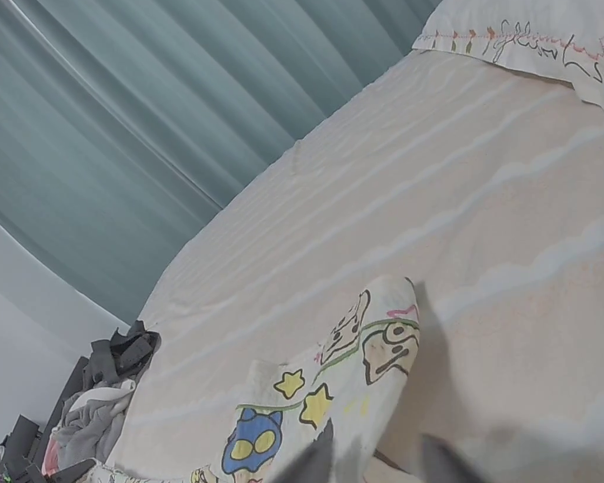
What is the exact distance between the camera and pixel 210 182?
1594 millimetres

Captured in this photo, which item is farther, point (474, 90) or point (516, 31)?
point (474, 90)

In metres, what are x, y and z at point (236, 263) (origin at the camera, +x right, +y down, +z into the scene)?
(-0.114, 0.037, 0.532)

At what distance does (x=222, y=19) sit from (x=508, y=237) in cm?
143.4

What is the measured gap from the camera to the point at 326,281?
253 millimetres

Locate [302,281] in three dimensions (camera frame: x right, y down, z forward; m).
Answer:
(0.000, 0.037, 0.287)

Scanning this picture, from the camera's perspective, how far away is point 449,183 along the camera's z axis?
21.5cm

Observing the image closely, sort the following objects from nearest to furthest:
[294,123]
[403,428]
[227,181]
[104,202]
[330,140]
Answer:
[403,428], [330,140], [294,123], [227,181], [104,202]

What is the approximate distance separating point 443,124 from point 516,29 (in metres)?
0.127

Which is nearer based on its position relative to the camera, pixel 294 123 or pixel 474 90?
pixel 474 90

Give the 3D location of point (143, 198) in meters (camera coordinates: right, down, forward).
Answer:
(-0.909, -0.257, 1.706)

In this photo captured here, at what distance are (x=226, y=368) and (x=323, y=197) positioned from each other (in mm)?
248

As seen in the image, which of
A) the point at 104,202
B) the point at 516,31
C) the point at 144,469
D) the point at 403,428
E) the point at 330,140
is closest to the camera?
the point at 403,428

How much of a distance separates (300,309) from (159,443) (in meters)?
0.247

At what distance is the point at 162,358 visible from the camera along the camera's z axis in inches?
20.49

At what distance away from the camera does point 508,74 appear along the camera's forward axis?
26.6 cm

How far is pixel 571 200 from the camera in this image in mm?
119

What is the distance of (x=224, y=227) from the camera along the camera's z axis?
0.950 m

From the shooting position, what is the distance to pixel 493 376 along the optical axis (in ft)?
0.320

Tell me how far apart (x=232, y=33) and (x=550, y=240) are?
1428mm

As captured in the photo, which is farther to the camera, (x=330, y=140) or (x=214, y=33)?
(x=214, y=33)

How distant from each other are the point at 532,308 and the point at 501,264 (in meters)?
0.033

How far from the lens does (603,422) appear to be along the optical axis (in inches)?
2.17
